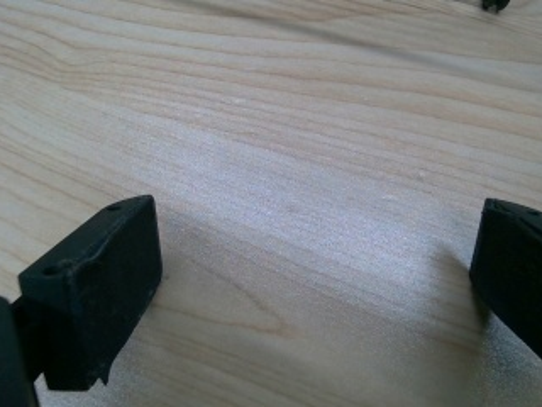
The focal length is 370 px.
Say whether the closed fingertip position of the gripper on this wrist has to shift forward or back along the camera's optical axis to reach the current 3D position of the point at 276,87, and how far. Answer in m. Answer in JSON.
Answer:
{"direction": "forward", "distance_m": 0.018}

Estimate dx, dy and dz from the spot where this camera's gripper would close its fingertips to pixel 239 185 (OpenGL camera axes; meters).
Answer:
(-0.022, 0.012, -0.001)

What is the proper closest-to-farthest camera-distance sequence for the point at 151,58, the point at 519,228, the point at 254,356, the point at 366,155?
the point at 519,228, the point at 254,356, the point at 366,155, the point at 151,58

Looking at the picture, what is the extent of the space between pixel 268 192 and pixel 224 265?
25 millimetres

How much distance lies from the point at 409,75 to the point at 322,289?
8.4cm

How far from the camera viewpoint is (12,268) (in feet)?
0.342

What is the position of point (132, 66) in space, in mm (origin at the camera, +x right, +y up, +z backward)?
(-51, 50, -136)

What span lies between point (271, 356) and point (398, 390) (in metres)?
0.031

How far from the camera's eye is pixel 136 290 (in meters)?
0.080

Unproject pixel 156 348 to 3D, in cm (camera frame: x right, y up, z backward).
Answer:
(-2.9, -3.6, -9.3)

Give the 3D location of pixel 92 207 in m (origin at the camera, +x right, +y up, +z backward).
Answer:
(-0.053, -0.001, -0.112)

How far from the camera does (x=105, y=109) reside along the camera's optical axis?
0.128 meters

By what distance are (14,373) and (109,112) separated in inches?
3.84

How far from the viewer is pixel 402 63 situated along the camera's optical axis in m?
0.133

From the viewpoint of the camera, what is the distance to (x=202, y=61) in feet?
0.447

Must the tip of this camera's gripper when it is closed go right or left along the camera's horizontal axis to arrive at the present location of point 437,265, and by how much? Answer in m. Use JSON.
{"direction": "right", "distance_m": 0.033}

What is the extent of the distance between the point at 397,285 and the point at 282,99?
0.235 ft

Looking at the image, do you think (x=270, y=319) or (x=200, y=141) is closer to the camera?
(x=270, y=319)

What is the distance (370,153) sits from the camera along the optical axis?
0.116 meters

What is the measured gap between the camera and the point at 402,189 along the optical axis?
0.110 metres

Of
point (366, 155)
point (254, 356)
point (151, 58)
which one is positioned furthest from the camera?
point (151, 58)

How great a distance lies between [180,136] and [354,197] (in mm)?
60

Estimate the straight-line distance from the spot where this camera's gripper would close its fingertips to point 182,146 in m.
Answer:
0.049

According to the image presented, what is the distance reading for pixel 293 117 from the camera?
0.406ft

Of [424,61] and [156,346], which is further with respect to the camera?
[424,61]

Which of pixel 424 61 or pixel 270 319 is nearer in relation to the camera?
pixel 270 319

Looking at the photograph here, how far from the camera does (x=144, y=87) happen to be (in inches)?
5.19
